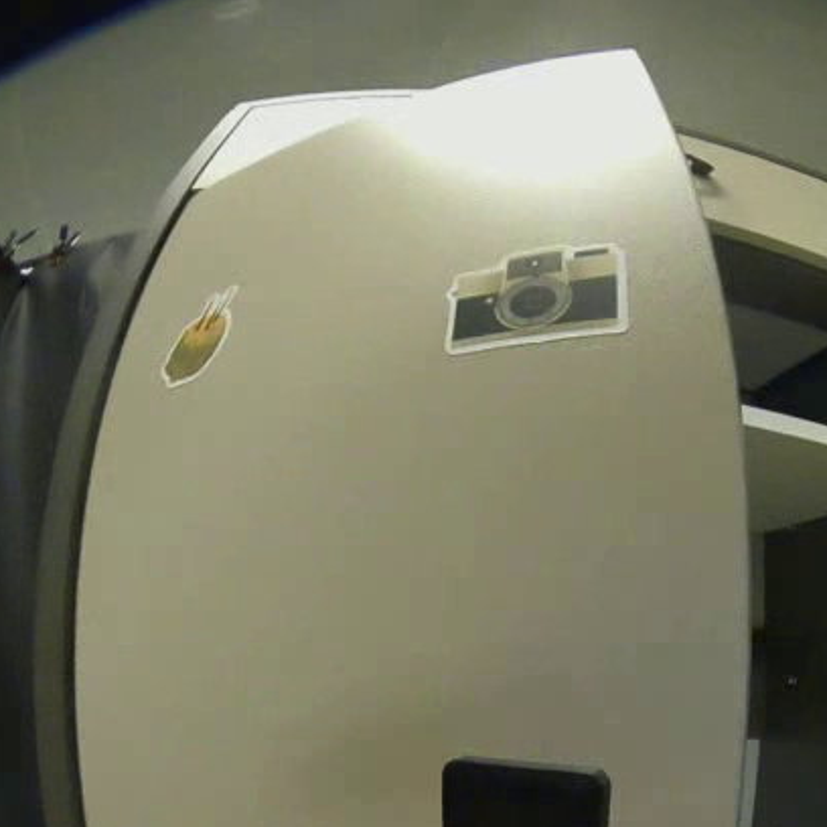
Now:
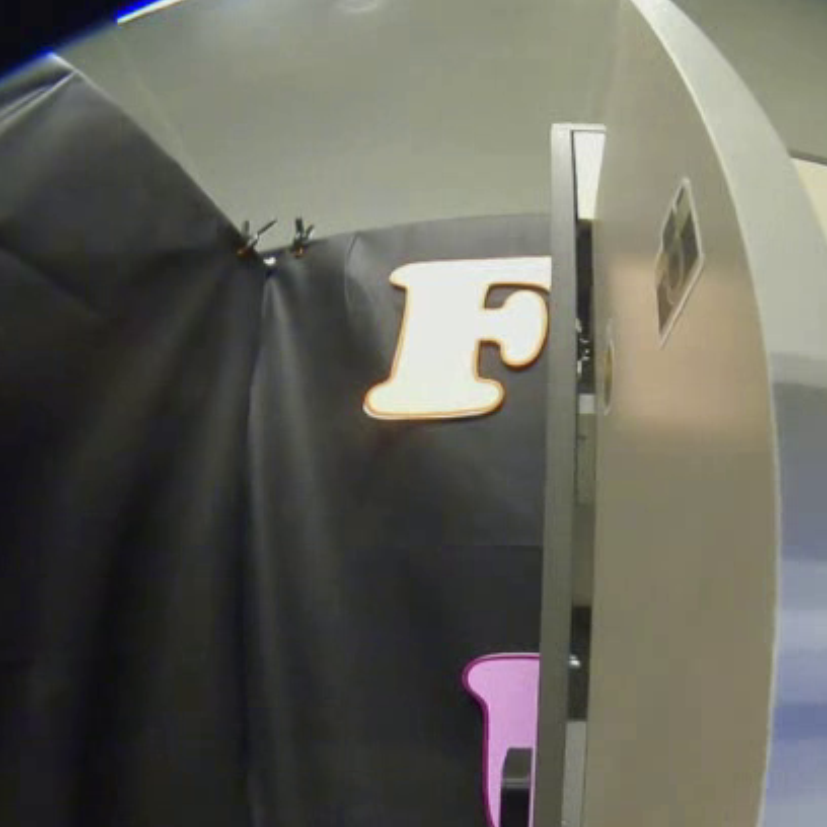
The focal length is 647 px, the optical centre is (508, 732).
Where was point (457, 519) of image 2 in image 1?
hidden
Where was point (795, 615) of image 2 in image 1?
moved
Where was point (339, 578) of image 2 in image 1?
[33, 601]
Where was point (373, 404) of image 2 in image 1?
hidden
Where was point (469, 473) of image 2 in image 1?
hidden
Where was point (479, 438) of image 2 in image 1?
hidden
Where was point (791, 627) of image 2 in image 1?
moved
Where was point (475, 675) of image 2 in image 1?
hidden
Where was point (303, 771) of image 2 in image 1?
[9, 808]
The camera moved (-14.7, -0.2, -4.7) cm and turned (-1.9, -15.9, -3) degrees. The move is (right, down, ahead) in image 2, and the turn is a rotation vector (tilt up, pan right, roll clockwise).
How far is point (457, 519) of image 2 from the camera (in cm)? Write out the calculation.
In image 1: hidden, so can't triangulate
Estimated depth ≈ 72.4 cm
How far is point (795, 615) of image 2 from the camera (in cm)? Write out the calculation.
In image 1: it moved, so can't triangulate
Estimated depth ≈ 8.6 cm
